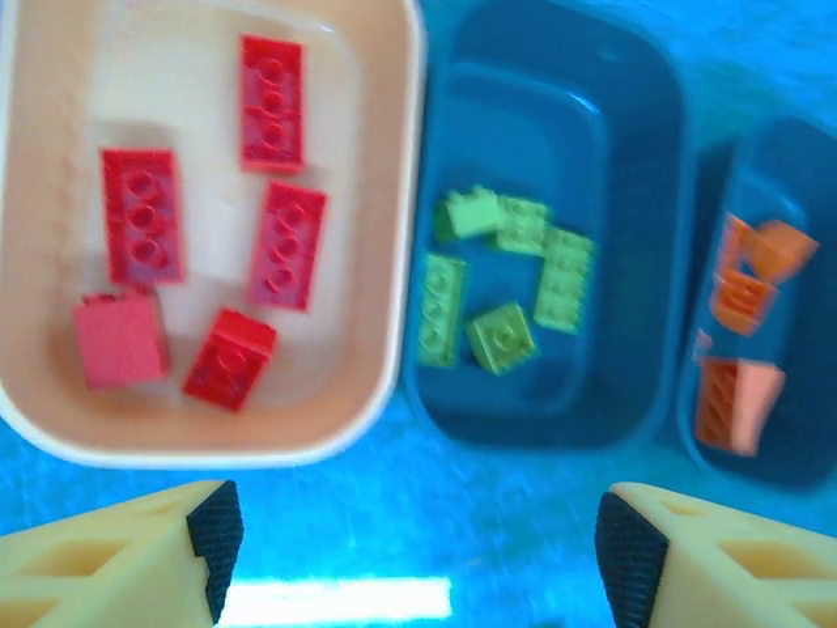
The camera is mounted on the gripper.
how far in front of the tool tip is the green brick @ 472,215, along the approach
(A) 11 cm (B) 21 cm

(B)

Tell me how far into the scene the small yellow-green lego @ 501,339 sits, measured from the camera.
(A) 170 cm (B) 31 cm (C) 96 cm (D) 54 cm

(B)

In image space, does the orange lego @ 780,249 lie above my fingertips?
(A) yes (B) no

(A)

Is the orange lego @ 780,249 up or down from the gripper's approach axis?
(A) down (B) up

(A)

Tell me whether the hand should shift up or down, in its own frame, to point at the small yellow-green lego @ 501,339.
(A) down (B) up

(A)

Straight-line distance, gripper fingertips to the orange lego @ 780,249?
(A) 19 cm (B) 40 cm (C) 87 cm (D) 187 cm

(B)

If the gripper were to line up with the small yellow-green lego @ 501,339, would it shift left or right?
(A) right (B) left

(A)

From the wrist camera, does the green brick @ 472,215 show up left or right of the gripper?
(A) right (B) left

(A)

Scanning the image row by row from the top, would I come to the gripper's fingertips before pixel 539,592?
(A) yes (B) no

(A)

